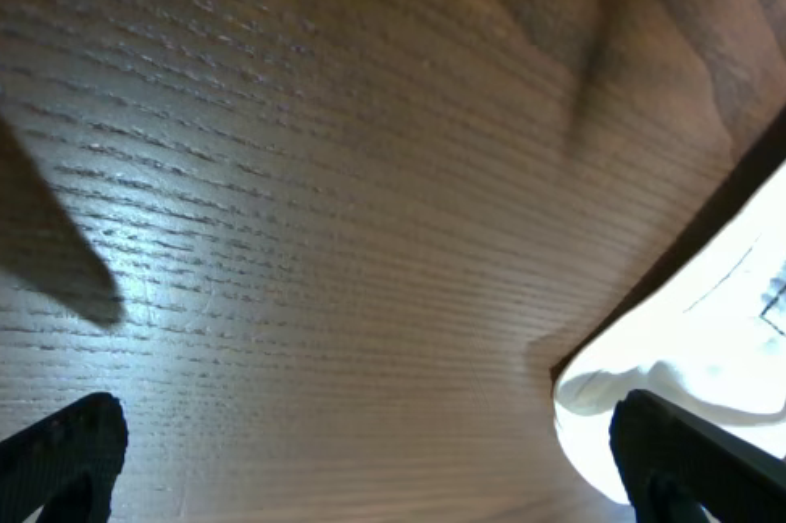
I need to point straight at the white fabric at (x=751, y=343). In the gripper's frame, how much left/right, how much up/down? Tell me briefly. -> Go 12.8 cm right and 3.7 cm down.
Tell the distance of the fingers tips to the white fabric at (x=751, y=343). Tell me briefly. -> roughly 15.0 cm
